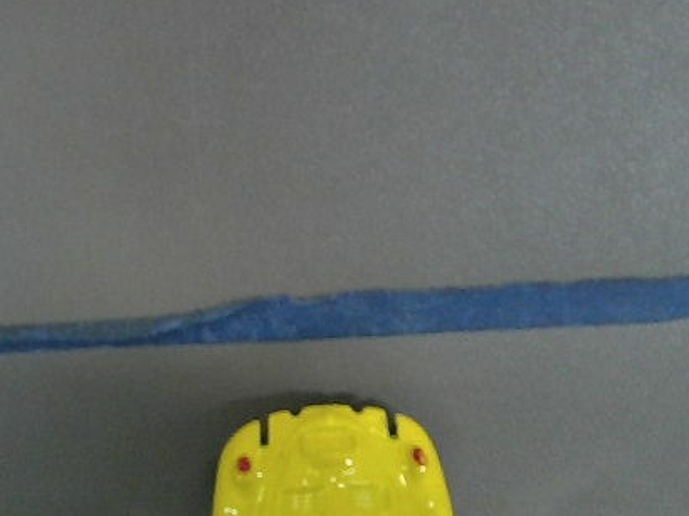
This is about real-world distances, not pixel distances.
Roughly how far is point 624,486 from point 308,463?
0.07m

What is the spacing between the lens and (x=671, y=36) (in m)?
0.15

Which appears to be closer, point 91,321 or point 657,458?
point 91,321

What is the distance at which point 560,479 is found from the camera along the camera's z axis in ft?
0.57

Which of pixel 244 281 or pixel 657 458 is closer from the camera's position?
pixel 244 281

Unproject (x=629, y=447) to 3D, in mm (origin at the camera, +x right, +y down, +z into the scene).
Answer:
(60, 40, 172)

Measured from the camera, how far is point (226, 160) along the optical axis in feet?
0.47

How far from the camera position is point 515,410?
0.546 ft

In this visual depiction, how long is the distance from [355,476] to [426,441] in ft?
0.06

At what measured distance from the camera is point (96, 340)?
152mm

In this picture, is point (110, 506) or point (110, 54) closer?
point (110, 54)

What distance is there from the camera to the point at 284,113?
142 mm

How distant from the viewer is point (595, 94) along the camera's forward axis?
14.8 centimetres

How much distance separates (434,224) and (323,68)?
0.121 ft

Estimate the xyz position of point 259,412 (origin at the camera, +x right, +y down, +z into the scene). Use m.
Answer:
(-0.018, 0.032, 0.161)

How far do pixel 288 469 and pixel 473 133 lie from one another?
0.235 feet

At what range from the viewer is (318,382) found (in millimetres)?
160

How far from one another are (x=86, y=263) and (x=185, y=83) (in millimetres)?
40

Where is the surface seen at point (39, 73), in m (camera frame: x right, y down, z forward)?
(-0.055, -0.033, 0.135)

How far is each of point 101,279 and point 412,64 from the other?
7.2cm

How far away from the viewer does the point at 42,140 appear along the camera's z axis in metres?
0.14
